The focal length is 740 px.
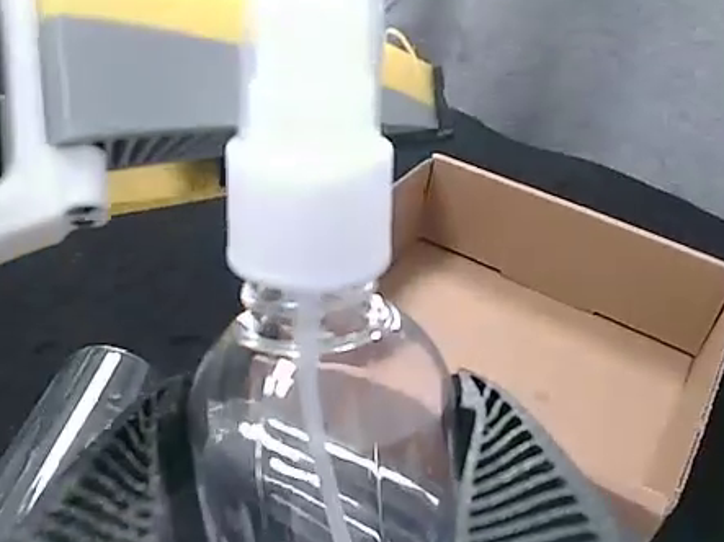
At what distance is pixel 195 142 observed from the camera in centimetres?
11.5

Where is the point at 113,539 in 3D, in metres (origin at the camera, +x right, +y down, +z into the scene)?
(-0.030, 0.033, 0.090)

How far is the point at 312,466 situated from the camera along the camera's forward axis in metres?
0.102

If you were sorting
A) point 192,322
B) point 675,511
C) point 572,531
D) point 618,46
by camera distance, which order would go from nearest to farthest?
1. point 572,531
2. point 675,511
3. point 192,322
4. point 618,46

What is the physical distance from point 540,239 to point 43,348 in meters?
0.232

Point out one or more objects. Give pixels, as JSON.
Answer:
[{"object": "clear bottle", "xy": [314, 453]}]

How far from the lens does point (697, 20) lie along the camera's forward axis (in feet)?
1.647

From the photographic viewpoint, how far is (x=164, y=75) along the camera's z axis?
0.340 feet

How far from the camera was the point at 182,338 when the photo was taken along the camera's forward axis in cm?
32.3

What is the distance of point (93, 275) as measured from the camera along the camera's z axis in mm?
350

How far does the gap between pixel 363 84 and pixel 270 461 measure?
0.053m

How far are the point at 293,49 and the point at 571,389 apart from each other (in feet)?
0.848

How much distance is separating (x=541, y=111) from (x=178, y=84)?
47.7 centimetres

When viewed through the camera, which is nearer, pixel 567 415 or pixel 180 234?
pixel 567 415

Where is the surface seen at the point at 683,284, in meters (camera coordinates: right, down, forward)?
(0.141, 0.006, 0.332)

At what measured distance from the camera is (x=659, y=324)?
34.4 centimetres

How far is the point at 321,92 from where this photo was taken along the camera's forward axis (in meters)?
0.092
